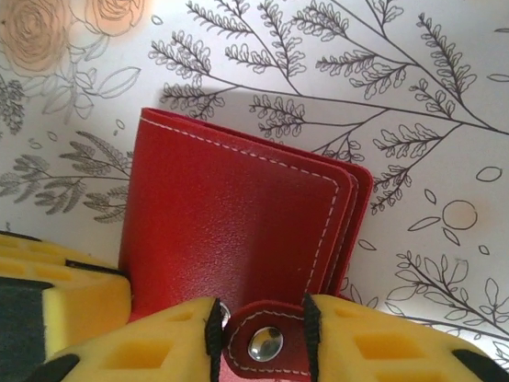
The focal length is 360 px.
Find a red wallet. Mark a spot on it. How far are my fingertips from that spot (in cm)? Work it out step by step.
Where the fingertips would meet: at (263, 312), depth ≈ 9.3 cm
Red wallet: at (243, 219), depth ≈ 10.0 cm
Ahead = object depth − fingertip depth = 10.0 − 9.3 = 0.7 cm
Right of the fingertips ≈ -0.6 cm
Down from the fingertips ≈ -2.3 cm
Total distance = √(ahead² + right² + down²) = √(0.7² + (-0.6)² + (-2.3)²) = 2.5 cm
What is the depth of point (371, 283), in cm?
11.3
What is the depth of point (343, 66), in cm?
11.0
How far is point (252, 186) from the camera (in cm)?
9.8
